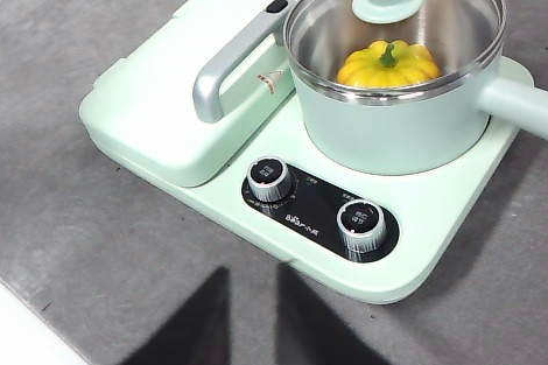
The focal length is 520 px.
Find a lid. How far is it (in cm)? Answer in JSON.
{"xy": [436, 4], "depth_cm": 40.8}
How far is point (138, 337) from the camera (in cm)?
43.3
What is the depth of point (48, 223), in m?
0.539
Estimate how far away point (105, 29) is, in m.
0.754
